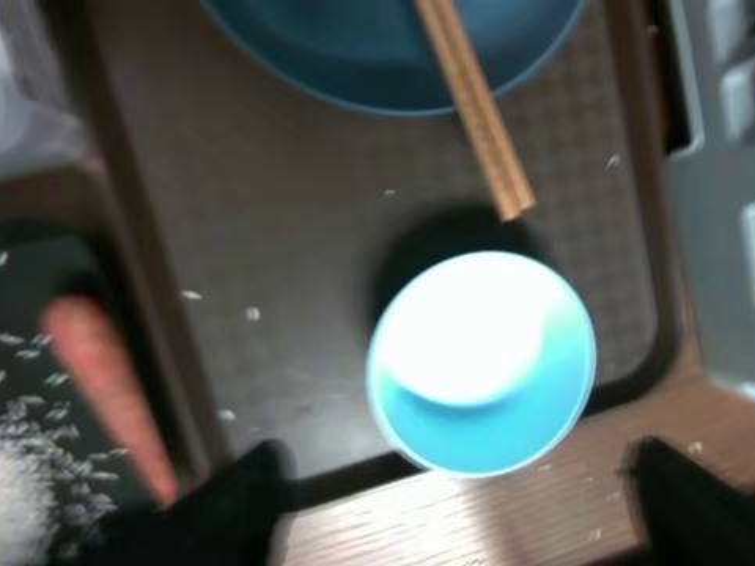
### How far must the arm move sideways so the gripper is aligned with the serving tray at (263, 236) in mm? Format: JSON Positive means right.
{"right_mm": -103}

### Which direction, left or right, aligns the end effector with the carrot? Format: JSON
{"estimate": "left"}

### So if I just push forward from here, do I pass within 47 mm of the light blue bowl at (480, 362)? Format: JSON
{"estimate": false}

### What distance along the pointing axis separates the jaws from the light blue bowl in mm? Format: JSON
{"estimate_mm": 187}

